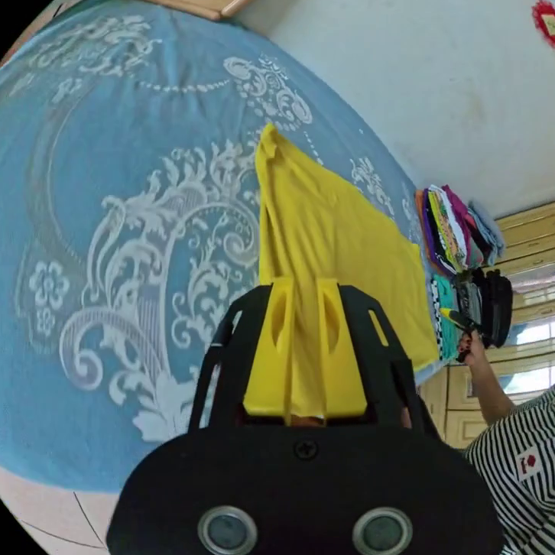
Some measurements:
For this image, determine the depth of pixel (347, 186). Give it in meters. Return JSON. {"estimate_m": 0.574}
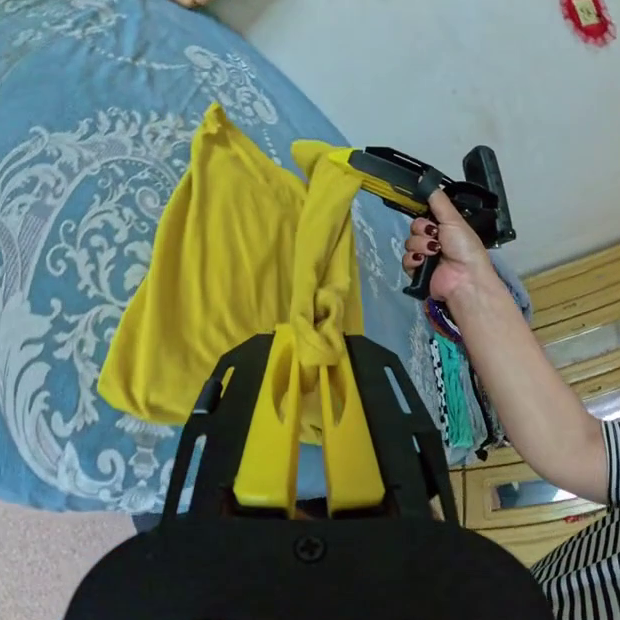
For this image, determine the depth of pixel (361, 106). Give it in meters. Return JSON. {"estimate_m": 1.047}
